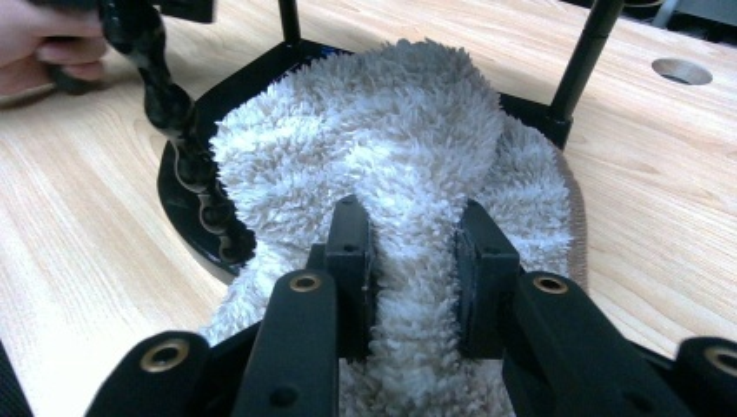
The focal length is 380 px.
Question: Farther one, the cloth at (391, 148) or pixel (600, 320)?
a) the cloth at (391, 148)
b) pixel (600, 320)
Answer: a) the cloth at (391, 148)

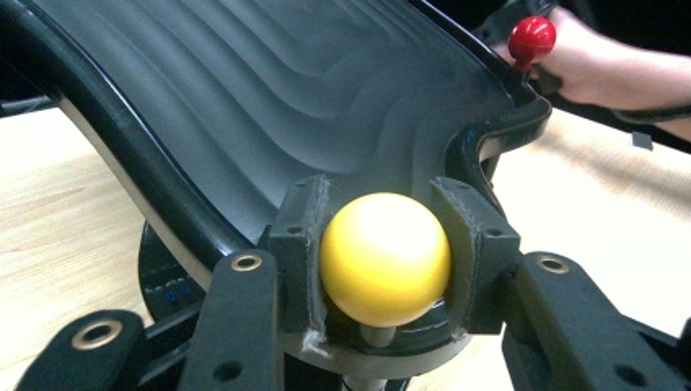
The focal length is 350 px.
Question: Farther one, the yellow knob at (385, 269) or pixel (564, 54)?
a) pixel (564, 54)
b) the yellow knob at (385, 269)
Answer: a) pixel (564, 54)

